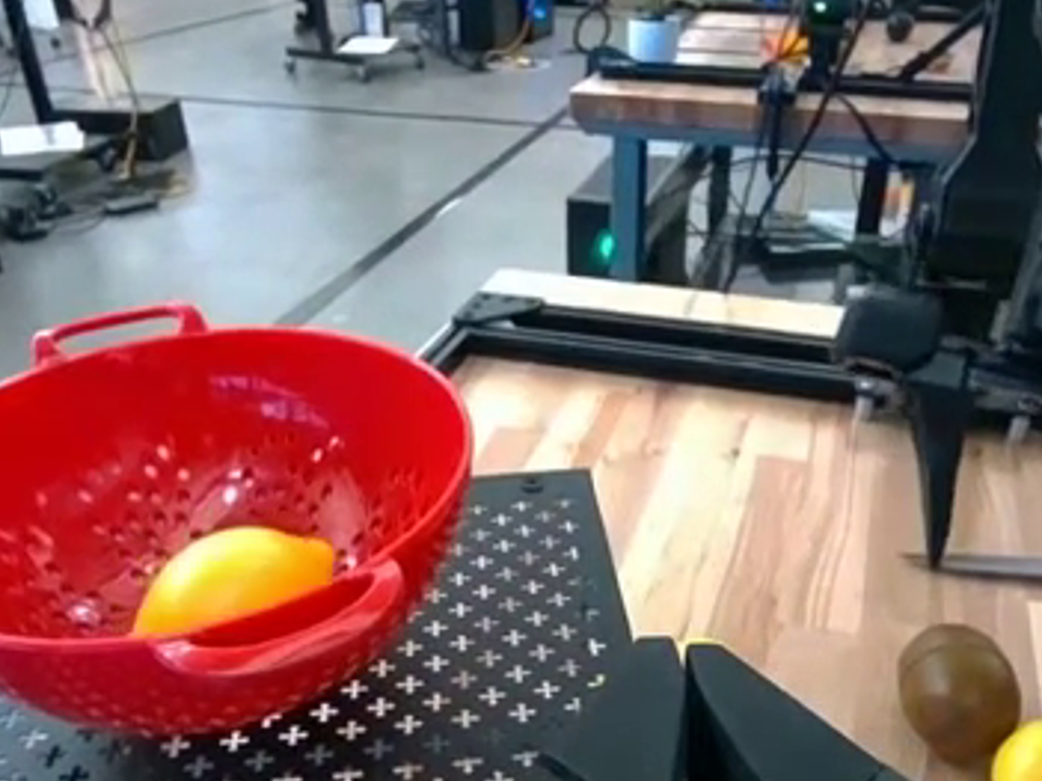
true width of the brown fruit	0.052 metres.
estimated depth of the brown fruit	0.422 metres.
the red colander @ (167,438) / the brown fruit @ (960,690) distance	0.334 metres.
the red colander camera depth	0.311 metres.
